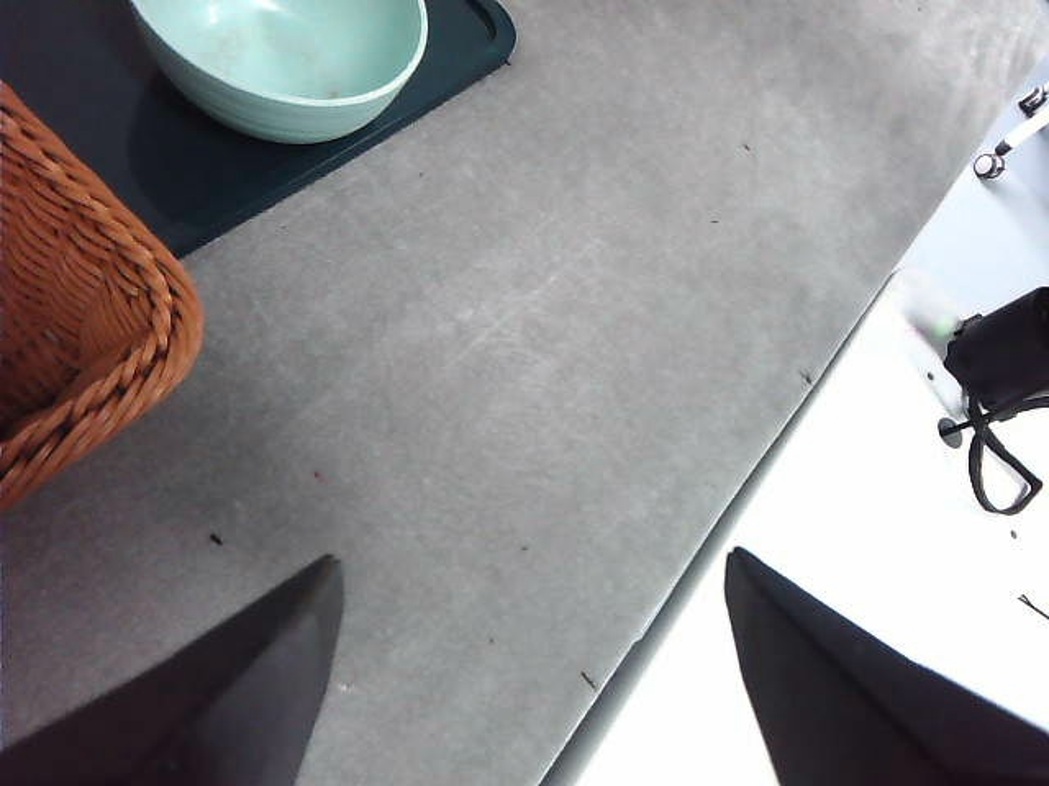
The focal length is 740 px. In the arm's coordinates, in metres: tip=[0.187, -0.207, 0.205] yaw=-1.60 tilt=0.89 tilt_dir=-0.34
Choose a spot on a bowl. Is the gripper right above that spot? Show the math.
Bowl: at (300, 72)
Spot straight below the gripper: (368, 686)
Offset right in the picture ~ -0.062 m
Offset up in the picture ~ 0.273 m
Picture right, in the arm's axes = (cos(yaw), sin(yaw)) = (cos(-1.60), sin(-1.60)) = (-0.029, -1.000)
Picture up, in the arm's axes = (-sin(yaw), cos(yaw)) = (1.000, -0.029)
Move = offset right * picture right + offset up * picture up = -0.062 * (-0.029, -1.000) + 0.273 * (1.000, -0.029) = (0.275, 0.054) m
Target = tip + move = (0.187, -0.207) + (0.275, 0.054) = (0.462, -0.153) m
Length of the move = sqrt(0.275**2 + 0.054**2) = 0.280 m
Lined up (within 0.02 m)? 0.280 >= 0.02, so no
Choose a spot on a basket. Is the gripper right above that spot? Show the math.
Basket: at (100, 307)
Spot straight below the gripper: (368, 686)
Offset right in the picture ~ -0.107 m
Offset up in the picture ~ 0.111 m
Picture right, in the arm's axes = (cos(yaw), sin(yaw)) = (cos(-1.60), sin(-1.60)) = (-0.029, -1.000)
Picture up, in the arm's axes = (-sin(yaw), cos(yaw)) = (1.000, -0.029)
Move = offset right * picture right + offset up * picture up = -0.107 * (-0.029, -1.000) + 0.111 * (1.000, -0.029) = (0.114, 0.104) m
Target = tip + move = (0.187, -0.207) + (0.114, 0.104) = (0.301, -0.103) m
Length of the move = sqrt(0.114**2 + 0.104**2) = 0.154 m
Lined up (within 0.02 m)? 0.154 >= 0.02, so no
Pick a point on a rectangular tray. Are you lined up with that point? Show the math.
Rectangular tray: at (194, 179)
Spot straight below the gripper: (368, 686)
Offset right in the picture ~ -0.096 m
Offset up in the picture ~ 0.198 m
Picture right, in the arm's axes = (cos(yaw), sin(yaw)) = (cos(-1.60), sin(-1.60)) = (-0.029, -1.000)
Picture up, in the arm's axes = (-sin(yaw), cos(yaw)) = (1.000, -0.029)
Move = offset right * picture right + offset up * picture up = -0.096 * (-0.029, -1.000) + 0.198 * (1.000, -0.029) = (0.201, 0.090) m
Target = tip + move = (0.187, -0.207) + (0.201, 0.090) = (0.388, -0.117) m
Length of the move = sqrt(0.201**2 + 0.090**2) = 0.220 m
Lined up (within 0.02 m)? 0.220 >= 0.02, so no
